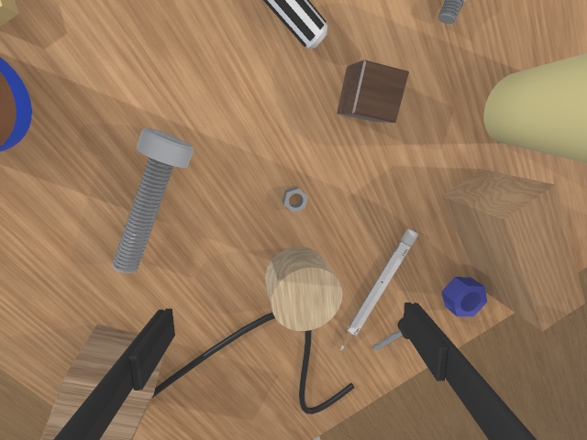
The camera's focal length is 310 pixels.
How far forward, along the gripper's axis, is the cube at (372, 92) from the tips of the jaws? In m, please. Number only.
0.097

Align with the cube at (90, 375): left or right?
left

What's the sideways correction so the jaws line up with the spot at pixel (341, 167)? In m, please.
0.041 right

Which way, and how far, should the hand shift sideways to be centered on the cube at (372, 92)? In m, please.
0.052 right

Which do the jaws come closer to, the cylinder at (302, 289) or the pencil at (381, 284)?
cylinder

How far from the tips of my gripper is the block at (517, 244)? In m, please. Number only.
0.183

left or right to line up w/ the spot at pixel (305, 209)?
right

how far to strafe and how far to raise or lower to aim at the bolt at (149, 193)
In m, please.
0.084 left, 0.034 up

